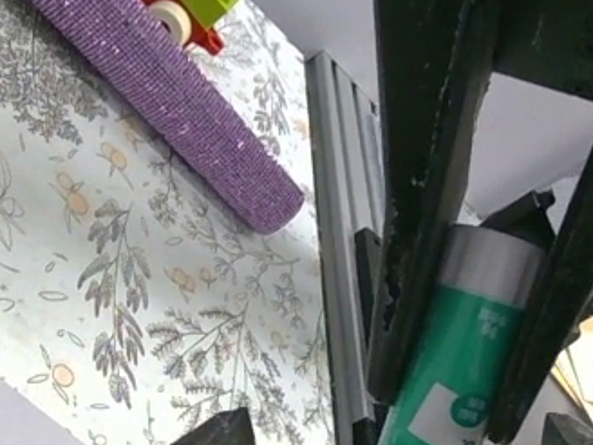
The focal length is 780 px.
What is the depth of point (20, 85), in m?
0.35
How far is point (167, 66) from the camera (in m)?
0.39
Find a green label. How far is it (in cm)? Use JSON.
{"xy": [436, 424], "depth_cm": 14.3}
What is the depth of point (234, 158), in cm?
42.0
